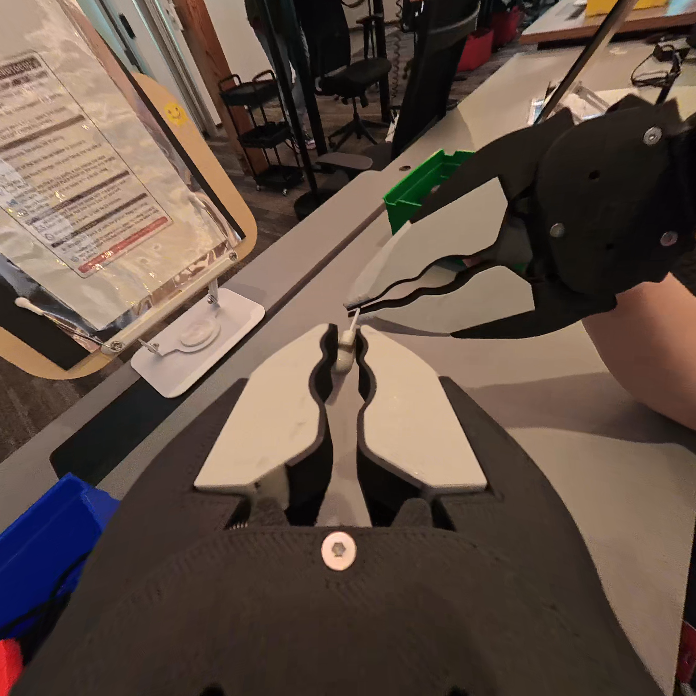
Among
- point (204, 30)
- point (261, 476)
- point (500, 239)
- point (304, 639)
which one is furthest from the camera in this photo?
point (204, 30)

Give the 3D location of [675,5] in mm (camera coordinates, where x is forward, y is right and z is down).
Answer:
(1126, 1263, -1321)

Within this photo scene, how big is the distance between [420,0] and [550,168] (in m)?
4.67

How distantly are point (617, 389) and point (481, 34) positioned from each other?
16.236 feet

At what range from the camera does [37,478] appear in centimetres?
42.4

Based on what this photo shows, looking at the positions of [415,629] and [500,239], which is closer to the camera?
[415,629]

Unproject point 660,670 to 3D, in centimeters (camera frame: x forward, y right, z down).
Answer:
(22.2, 23.7, 24.5)

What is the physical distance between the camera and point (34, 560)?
298 mm

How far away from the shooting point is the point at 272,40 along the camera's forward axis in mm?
1476

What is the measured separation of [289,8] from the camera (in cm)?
181.1

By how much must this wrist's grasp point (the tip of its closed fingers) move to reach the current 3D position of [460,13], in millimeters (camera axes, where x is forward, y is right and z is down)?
(757, 348, -1022)

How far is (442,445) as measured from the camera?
0.07 m

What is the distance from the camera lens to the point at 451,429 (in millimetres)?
77

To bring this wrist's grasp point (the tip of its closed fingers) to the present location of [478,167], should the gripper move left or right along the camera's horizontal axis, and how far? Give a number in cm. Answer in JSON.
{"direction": "right", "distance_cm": 5.8}

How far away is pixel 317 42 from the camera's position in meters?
2.17

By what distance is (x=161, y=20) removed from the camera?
317.4cm

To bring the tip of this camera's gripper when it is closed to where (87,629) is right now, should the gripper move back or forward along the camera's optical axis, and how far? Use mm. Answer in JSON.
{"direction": "back", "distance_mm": 100}

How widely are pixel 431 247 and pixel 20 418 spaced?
7.357ft

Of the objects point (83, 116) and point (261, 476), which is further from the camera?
point (83, 116)

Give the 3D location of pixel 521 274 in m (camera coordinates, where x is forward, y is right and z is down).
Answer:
(0.145, 0.086, -0.036)

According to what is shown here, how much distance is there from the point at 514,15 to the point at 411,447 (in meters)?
5.89

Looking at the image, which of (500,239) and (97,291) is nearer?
(500,239)

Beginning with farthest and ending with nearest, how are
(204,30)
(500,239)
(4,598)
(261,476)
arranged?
(204,30), (4,598), (500,239), (261,476)

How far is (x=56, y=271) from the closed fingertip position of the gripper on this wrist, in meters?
0.37

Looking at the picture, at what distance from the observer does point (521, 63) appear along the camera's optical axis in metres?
1.25

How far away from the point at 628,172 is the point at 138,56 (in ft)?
14.54

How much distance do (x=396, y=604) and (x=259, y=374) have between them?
0.07 m
